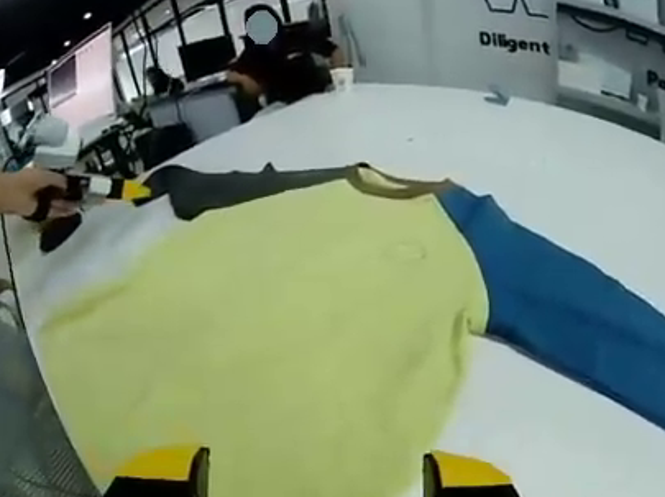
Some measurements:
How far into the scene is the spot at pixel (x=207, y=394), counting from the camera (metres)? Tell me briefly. The depth is 0.204 m.
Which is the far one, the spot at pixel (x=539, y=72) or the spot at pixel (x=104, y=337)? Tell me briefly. It would be the spot at pixel (x=539, y=72).
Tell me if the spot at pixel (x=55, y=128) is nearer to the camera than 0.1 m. no
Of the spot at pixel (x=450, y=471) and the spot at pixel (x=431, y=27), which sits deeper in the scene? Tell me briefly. I'd go with the spot at pixel (x=431, y=27).
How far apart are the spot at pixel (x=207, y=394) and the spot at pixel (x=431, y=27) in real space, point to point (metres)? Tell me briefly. 2.802 m
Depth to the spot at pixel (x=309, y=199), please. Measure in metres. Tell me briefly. It's 0.407 m away.
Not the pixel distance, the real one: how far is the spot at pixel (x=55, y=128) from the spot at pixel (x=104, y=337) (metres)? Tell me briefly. Roughly 0.310 m.
